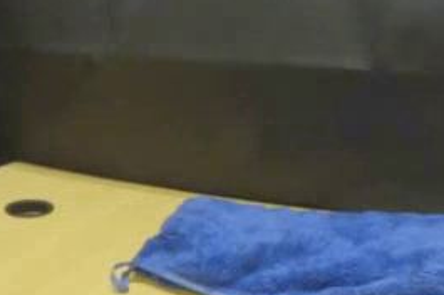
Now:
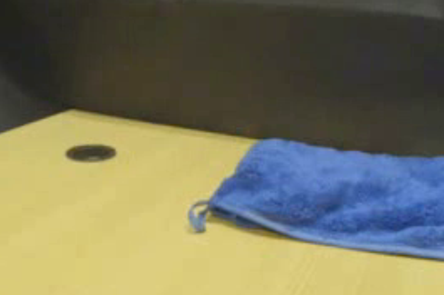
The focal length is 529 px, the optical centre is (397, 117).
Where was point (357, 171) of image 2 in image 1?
[279, 231]
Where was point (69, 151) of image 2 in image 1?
[9, 206]
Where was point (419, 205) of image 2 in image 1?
[339, 265]
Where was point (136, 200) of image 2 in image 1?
[68, 257]
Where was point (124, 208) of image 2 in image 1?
[56, 265]
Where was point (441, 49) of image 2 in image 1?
[369, 98]
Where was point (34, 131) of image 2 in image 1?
out of view
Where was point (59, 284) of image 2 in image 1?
out of view
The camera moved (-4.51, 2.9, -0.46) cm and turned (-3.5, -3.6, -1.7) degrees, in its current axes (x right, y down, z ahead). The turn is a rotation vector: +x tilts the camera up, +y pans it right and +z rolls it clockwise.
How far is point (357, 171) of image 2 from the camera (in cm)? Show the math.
Match in image 1: (279, 231)
Lens distortion: too large to triangulate
Estimated depth ≈ 48.8 cm
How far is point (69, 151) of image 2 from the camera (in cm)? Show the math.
Match in image 1: (9, 206)
Lens distortion: too large to triangulate
Estimated depth ≈ 53.4 cm
